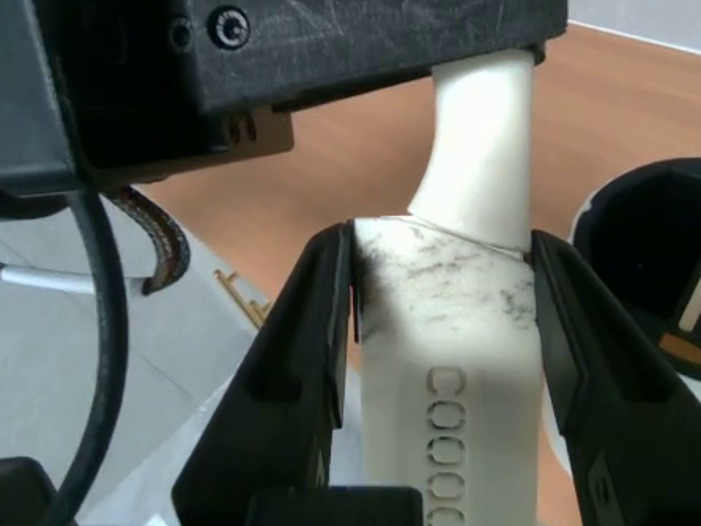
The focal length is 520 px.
How far back is the surface at (181, 374) relative to the surface at (577, 92), as seen by the camera? Answer in a sentence.
=> The surface at (181, 374) is 0.626 metres farther back.
What's the distance to the surface at (393, 123) from the camera position? Tell me briefly.
=> About 0.733 metres from the camera.
Distance between the surface at (181, 374) and the surface at (577, 92) please
Tell me briefly.
=> About 1.072 metres apart.
Please tell me whether the surface at (233, 229) or the surface at (142, 386) is farther from the camera. Answer in a sentence.
=> The surface at (142, 386) is further.
Tell me how far it is between the surface at (175, 408) and the surface at (233, 229). Answer in a sentence.
=> I get 0.828 metres.
